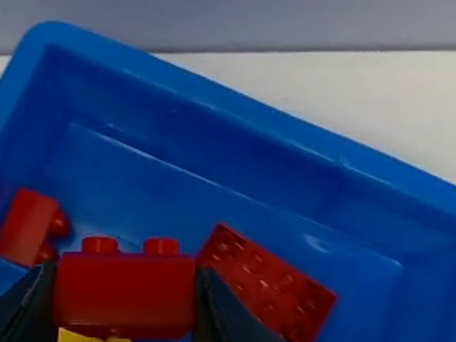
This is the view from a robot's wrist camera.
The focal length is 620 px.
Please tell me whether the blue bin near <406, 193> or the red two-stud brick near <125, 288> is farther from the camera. the blue bin
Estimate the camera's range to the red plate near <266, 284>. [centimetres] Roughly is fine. approx. 28 centimetres
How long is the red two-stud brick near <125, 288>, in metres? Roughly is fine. approx. 0.03 metres
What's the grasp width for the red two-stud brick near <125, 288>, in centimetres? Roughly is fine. approx. 2 centimetres
